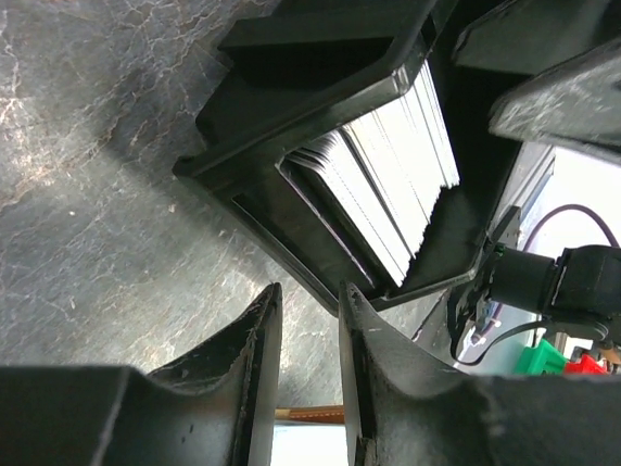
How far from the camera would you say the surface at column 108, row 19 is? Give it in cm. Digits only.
12.3
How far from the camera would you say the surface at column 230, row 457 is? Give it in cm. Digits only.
6.1
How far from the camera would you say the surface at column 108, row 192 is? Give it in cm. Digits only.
13.4
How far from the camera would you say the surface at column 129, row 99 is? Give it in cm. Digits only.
13.2
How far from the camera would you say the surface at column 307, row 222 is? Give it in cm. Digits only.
14.4
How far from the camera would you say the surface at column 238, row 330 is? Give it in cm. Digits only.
10.0
